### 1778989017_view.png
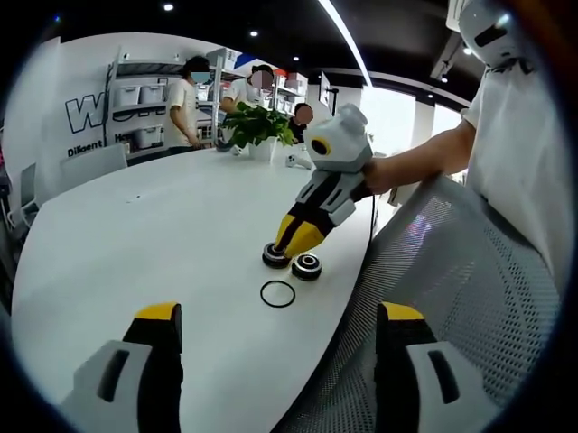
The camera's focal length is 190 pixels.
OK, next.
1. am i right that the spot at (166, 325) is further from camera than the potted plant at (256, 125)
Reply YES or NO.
NO.
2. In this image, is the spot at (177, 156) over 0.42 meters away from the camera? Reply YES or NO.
YES.
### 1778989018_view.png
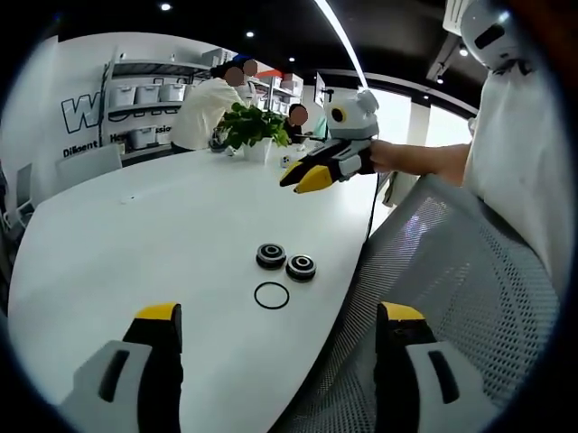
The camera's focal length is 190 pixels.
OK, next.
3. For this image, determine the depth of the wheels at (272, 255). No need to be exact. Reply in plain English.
The camera is 0.27 meters from the wheels at (272, 255).
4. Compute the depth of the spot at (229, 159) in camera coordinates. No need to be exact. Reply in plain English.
0.95 meters or so.
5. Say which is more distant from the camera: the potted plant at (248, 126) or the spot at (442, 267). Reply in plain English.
The potted plant at (248, 126) is further.
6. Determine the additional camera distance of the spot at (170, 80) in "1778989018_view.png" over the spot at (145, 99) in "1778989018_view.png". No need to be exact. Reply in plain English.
Depth difference is 0.49 meters.
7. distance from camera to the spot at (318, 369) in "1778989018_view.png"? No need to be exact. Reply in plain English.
Roughly 0.15 meters.
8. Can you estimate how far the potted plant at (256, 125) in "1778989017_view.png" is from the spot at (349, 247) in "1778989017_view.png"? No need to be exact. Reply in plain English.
approx 0.73 meters
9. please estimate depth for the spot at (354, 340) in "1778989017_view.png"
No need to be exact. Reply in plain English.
Roughly 0.18 meters from the viewpoint.
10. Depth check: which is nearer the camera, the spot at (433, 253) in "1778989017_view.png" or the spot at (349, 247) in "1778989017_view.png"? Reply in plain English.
That would be the spot at (433, 253) in "1778989017_view.png".
